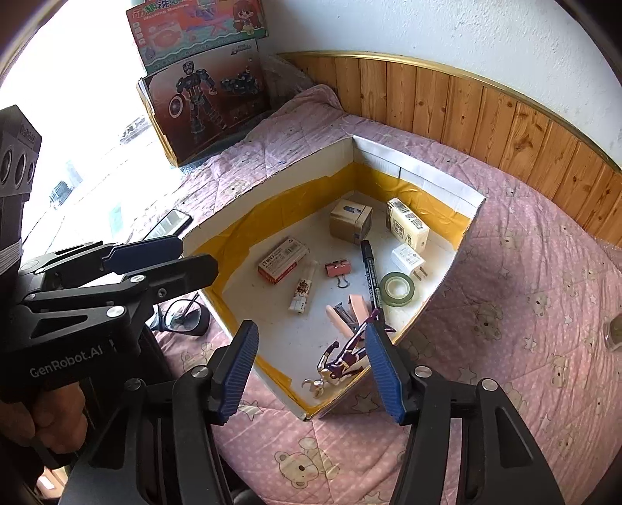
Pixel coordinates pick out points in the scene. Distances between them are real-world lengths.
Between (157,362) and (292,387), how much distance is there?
0.530 feet

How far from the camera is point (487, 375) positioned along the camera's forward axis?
0.214m

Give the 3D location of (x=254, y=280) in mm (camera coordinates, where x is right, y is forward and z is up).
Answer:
(-82, 337, -25)

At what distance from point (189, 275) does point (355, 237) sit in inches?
10.50

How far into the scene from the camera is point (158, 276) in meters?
0.097

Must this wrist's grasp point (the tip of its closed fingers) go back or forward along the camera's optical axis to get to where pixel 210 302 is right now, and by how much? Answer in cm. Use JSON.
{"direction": "forward", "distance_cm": 6.5}

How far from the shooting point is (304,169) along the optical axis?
0.308 meters

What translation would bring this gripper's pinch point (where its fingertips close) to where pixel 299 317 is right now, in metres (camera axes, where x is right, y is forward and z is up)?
(-0.015, 0.168, -0.033)

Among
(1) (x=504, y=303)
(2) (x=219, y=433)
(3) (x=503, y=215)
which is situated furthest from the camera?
(3) (x=503, y=215)

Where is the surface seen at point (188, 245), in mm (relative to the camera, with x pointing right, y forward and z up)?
(-138, 245, 20)

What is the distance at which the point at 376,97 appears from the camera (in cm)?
56.9

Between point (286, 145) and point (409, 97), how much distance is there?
1.221ft

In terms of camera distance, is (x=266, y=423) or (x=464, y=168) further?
(x=464, y=168)

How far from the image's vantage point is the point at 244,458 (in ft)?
0.645

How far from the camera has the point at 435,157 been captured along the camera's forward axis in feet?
1.599

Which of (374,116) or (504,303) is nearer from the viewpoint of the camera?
(504,303)

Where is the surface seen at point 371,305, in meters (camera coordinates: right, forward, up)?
(0.075, 0.289, -0.052)

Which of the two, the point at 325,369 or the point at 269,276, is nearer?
the point at 325,369

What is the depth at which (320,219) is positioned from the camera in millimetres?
390

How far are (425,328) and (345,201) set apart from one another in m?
0.213

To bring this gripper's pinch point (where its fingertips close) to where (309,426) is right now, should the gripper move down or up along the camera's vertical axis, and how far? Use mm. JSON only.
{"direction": "down", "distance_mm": 142}

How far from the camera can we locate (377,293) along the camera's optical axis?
0.291 meters

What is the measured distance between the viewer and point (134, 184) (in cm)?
63.8

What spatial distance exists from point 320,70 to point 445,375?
2.864ft

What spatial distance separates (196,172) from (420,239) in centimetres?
56.2

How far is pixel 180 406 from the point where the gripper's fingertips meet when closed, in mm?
85

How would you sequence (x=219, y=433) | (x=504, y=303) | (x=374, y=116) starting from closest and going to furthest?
(x=219, y=433) < (x=504, y=303) < (x=374, y=116)
